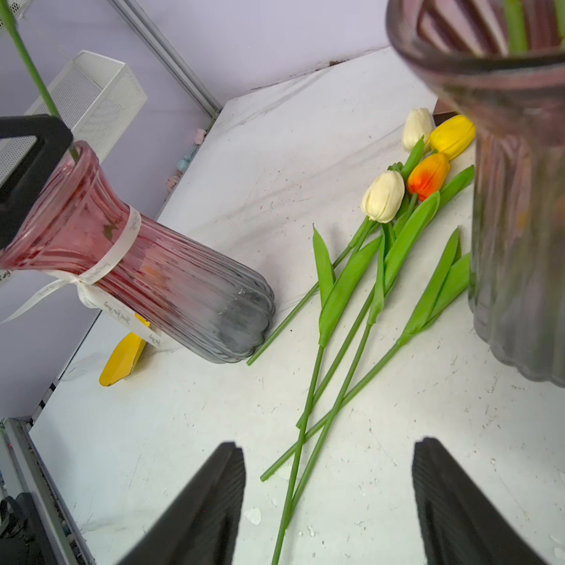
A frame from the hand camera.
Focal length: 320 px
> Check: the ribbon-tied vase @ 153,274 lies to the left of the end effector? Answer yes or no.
yes
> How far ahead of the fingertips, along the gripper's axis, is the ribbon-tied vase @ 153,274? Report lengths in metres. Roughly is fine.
0.17
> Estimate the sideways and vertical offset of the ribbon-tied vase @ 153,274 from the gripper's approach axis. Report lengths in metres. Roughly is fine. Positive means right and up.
(-0.14, -0.03)
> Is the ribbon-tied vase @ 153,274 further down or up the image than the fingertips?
up
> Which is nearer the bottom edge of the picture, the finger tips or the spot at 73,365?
the finger tips
